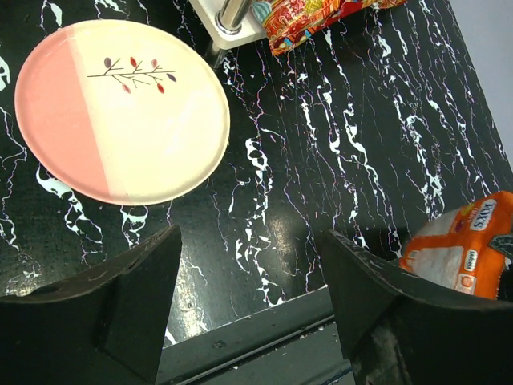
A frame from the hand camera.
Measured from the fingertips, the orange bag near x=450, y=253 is 28 cm away.
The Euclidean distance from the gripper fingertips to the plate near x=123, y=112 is 25 cm.
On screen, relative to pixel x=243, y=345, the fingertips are higher.
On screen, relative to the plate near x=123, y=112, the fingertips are lower.
